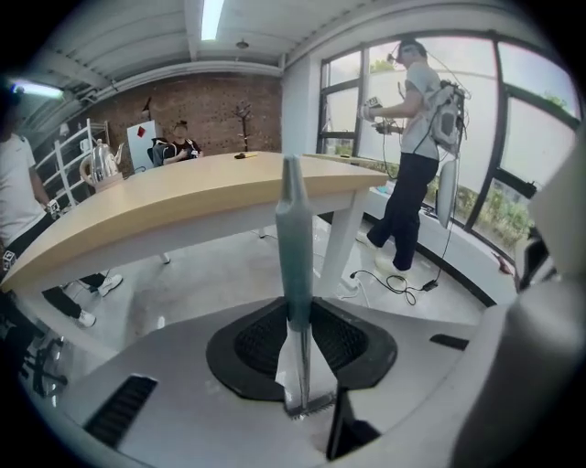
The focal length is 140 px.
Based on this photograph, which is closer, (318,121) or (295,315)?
(295,315)

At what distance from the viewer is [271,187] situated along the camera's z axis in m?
0.136

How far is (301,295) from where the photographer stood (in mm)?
92

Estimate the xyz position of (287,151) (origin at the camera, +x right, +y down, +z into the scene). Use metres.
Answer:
(-0.170, -1.894, 2.808)

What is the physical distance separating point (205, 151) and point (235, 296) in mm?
2804

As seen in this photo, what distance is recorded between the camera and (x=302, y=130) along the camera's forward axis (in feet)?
7.175

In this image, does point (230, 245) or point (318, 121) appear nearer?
point (230, 245)

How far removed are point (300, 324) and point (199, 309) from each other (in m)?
0.827

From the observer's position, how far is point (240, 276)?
0.844m

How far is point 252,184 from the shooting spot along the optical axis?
0.134m

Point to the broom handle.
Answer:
(293, 238)

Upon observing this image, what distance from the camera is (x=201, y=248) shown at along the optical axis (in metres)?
1.026

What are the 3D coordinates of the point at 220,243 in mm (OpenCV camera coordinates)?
(-630, 66, 1089)

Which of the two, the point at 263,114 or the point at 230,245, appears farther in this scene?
the point at 263,114

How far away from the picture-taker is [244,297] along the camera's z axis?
0.727 m

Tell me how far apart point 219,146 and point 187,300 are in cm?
280.4

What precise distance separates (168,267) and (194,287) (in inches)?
13.75

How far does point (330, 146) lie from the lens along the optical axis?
7.150 ft
